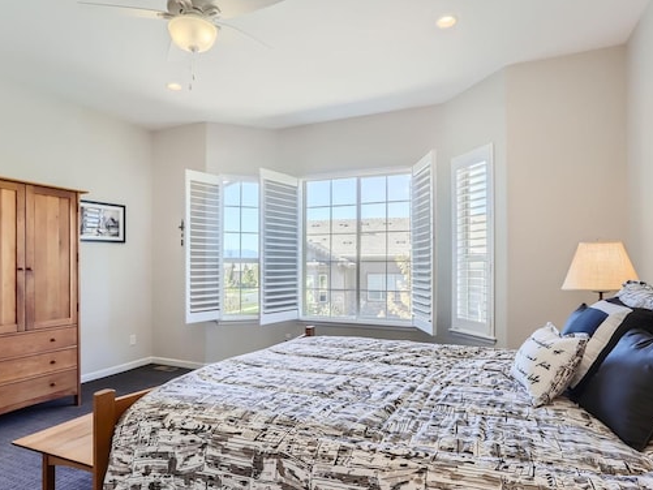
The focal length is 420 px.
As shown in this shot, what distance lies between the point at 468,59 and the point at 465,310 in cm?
215

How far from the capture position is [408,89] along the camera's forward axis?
3.91 metres

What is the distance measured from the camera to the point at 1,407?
3161mm

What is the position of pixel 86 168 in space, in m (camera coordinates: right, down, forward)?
(-2.51, -0.80, 4.41)

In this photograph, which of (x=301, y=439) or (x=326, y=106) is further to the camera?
(x=326, y=106)

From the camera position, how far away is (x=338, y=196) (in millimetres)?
4847

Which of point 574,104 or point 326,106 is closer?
point 574,104

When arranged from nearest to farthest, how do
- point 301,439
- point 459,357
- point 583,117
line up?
point 301,439, point 459,357, point 583,117

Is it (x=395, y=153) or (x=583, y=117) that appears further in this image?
(x=395, y=153)

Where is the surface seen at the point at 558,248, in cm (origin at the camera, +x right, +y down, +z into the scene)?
(182, 3, 328)

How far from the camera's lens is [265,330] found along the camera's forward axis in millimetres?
4881

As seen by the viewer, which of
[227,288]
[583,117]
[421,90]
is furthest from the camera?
[227,288]

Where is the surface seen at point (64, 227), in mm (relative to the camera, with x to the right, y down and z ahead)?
(-2299, -152, 3681)

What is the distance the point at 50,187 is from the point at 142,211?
1.49 m

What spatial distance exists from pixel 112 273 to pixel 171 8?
10.6 ft

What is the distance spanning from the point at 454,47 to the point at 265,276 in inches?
110

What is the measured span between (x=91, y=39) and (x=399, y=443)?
10.8ft

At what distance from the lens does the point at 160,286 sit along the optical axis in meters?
5.07

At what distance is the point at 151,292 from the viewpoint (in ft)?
16.7

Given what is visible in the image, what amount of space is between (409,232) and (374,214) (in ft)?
1.51

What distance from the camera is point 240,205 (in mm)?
4858

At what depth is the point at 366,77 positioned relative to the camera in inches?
144

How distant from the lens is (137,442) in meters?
1.54
